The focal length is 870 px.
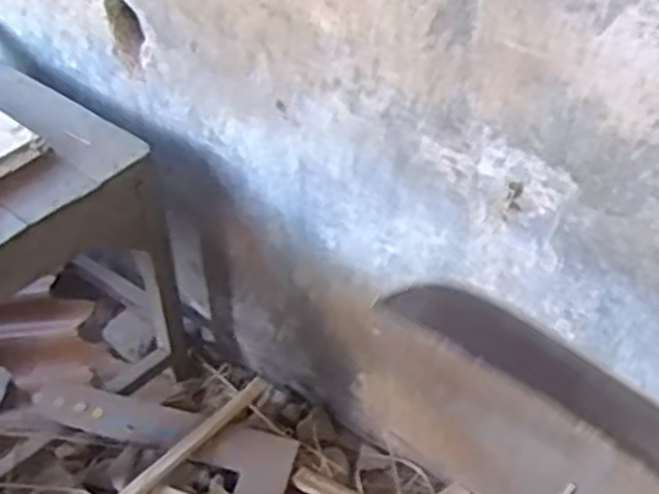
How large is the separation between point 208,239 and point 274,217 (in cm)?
17.1

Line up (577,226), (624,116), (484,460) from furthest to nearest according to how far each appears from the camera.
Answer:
(484,460)
(577,226)
(624,116)

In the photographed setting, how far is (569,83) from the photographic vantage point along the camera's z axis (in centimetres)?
70.1

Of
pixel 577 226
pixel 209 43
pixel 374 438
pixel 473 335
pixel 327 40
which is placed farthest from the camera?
pixel 374 438

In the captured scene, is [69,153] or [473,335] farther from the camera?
[69,153]

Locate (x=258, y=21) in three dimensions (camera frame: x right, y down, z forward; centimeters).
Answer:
(-7.1, -22.0, 88.8)

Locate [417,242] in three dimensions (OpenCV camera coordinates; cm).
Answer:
(9.1, -0.3, 91.6)

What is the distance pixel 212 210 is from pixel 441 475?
46.8 cm

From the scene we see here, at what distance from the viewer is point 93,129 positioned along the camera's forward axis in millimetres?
1065

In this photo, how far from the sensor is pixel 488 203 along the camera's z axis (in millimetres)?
826

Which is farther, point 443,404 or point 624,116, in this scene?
point 443,404

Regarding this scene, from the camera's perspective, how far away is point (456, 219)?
2.848ft

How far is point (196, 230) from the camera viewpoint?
47.24 inches

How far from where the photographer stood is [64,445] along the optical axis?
46.24 inches

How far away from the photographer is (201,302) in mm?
1296

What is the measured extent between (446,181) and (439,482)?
49.7cm

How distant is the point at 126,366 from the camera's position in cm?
126.9

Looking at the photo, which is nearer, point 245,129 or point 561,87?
point 561,87

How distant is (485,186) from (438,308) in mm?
441

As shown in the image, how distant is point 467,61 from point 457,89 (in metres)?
0.031

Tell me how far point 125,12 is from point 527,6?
0.526 metres

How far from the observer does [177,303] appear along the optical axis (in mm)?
1249

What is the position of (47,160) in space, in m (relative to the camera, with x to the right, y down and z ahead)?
(-0.328, -0.098, 1.017)
